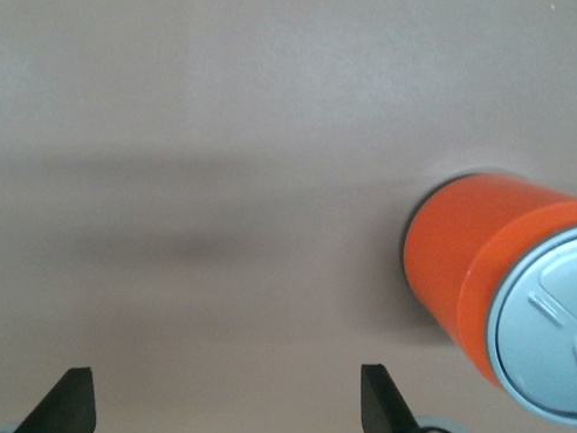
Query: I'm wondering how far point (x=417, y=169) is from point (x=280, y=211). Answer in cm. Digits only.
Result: 16
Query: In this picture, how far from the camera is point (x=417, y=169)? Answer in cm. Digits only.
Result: 53
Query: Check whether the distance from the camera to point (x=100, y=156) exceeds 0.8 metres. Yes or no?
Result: no
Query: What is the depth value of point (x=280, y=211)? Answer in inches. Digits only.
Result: 21
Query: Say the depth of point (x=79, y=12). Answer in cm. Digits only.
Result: 48
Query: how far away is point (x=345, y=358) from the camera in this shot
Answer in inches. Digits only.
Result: 23
